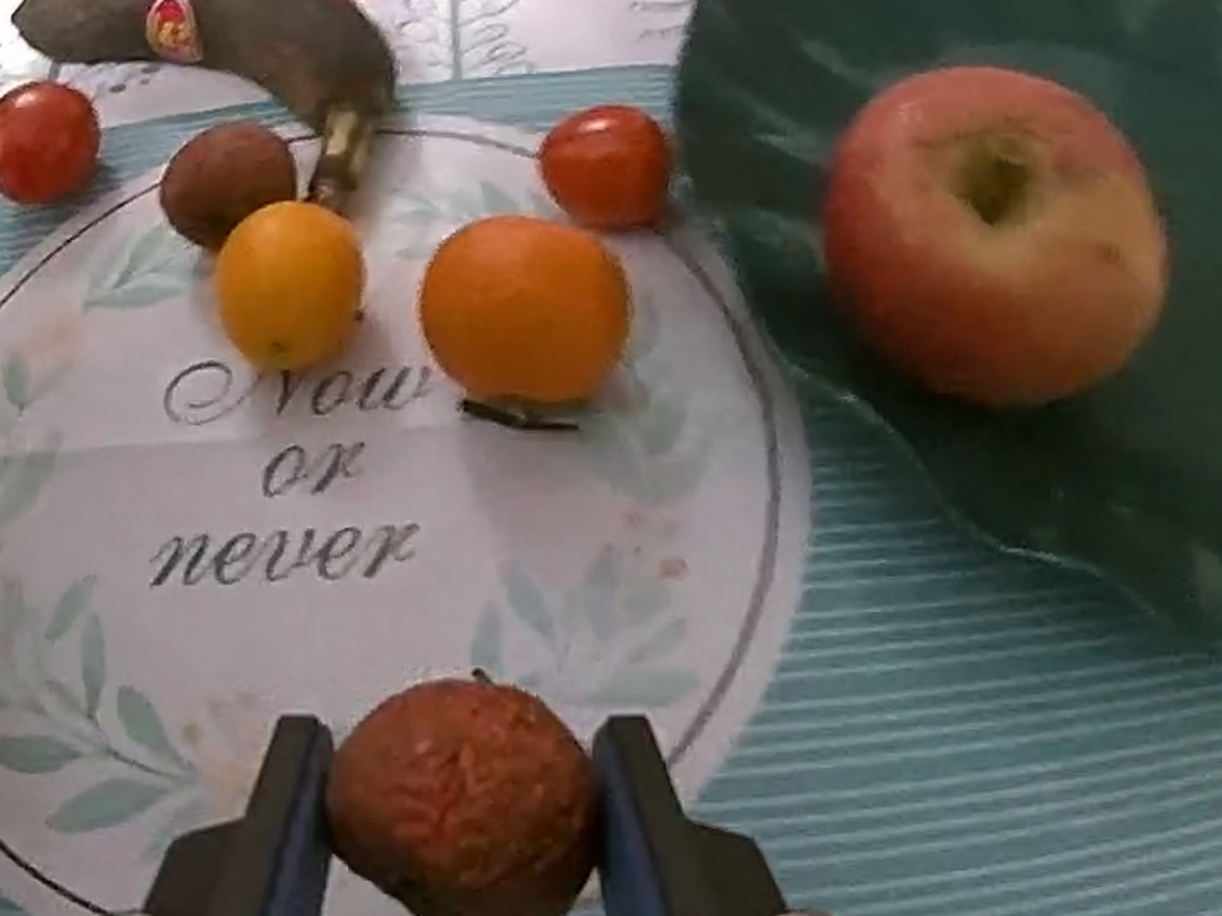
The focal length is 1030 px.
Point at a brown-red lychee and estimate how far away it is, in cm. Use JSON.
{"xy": [463, 810], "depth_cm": 10.0}
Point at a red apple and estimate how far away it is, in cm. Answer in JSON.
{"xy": [997, 231], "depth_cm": 14.9}
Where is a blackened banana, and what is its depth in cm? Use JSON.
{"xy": [221, 29], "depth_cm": 25.3}
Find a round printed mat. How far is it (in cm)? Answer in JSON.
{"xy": [288, 533], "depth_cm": 19.9}
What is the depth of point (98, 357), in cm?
22.8
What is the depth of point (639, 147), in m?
0.21
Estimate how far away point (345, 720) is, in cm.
17.9
